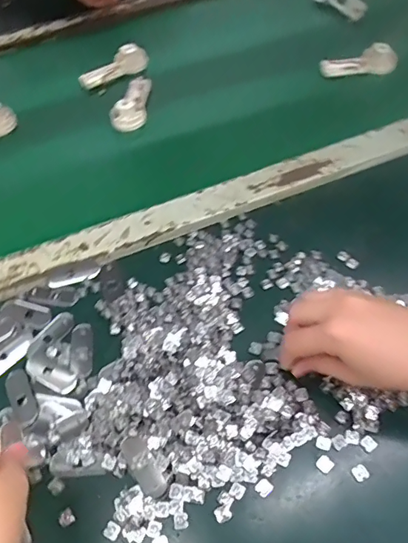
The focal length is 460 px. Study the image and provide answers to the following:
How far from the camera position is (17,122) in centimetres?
61.4

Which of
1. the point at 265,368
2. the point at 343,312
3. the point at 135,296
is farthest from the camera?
the point at 135,296

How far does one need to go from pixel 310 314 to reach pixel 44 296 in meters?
0.250

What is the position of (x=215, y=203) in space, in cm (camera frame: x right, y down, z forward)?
(1.2, -7.2, 49.2)

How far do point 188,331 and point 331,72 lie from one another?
419mm

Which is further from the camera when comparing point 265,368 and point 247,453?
point 265,368

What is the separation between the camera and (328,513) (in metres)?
0.323

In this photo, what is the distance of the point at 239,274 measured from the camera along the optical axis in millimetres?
440

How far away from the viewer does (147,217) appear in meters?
0.487

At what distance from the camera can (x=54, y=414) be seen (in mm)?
375

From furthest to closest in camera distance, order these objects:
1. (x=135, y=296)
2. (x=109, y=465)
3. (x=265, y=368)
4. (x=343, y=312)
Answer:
(x=135, y=296)
(x=265, y=368)
(x=109, y=465)
(x=343, y=312)

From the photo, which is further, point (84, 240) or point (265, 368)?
point (84, 240)

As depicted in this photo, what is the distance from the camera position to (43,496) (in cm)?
34.2

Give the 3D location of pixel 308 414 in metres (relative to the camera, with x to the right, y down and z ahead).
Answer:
(0.082, 0.113, 0.362)

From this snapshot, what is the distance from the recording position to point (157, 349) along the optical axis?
1.303 ft

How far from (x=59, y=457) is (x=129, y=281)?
0.165m

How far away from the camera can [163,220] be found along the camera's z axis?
48.2 cm

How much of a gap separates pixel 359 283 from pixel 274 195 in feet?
0.450

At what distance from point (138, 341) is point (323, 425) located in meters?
0.169

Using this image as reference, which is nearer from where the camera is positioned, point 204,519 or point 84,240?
point 204,519

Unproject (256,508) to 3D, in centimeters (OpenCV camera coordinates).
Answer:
(3.8, 17.1, 33.0)

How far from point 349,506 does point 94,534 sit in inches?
7.17

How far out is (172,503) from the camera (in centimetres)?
33.5
